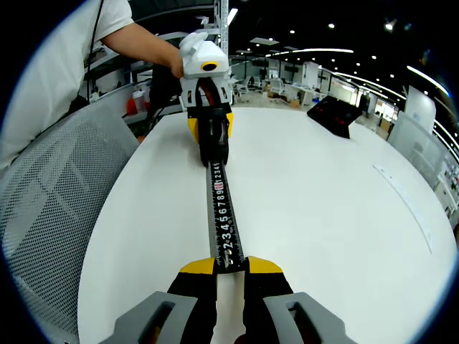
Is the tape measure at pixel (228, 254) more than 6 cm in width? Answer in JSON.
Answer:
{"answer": false}
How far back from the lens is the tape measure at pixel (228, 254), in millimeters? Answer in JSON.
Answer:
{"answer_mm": 116}
